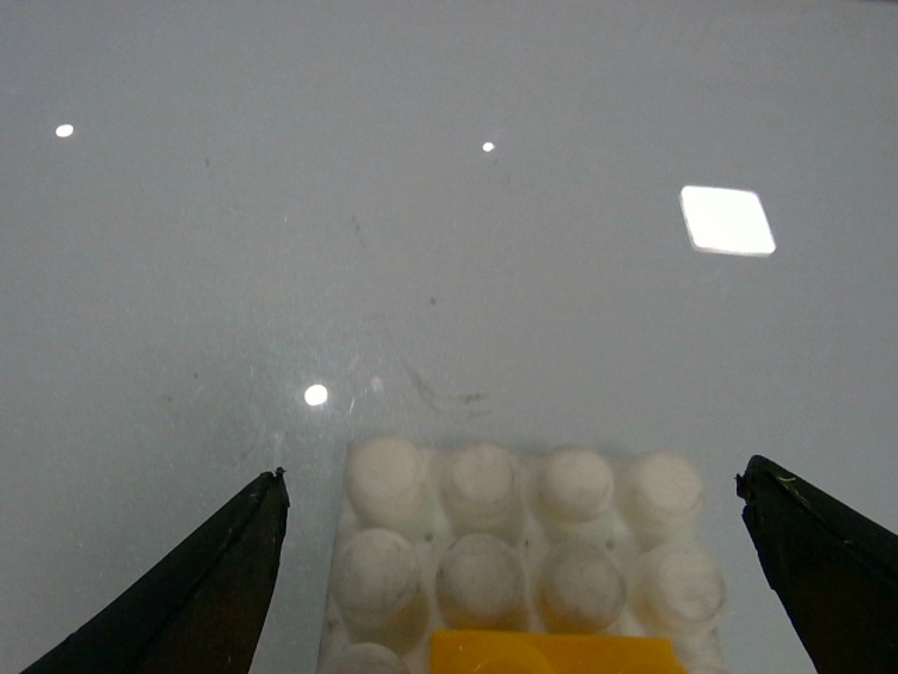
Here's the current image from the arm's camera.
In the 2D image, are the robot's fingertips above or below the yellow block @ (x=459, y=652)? above
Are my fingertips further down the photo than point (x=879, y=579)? no
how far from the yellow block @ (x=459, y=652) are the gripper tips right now 5.2 centimeters
